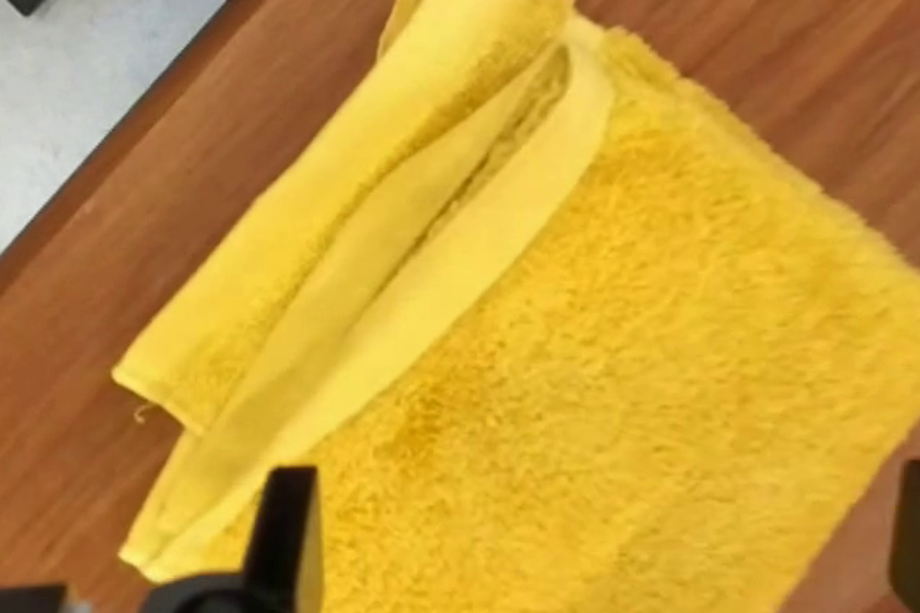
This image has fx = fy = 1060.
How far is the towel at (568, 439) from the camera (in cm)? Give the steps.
Real size ≈ 18.3 cm
Edge pixels: (254, 204), (782, 599)
Size in the image = √((782 - 254)² + (599 - 204)²) = 659 px
Depth = focal length × real size / size in the image = 1060 × 18.3 / 659 = 29.4 cm
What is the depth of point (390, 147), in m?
0.254
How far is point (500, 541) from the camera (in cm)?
29.5
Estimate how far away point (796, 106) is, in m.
0.275
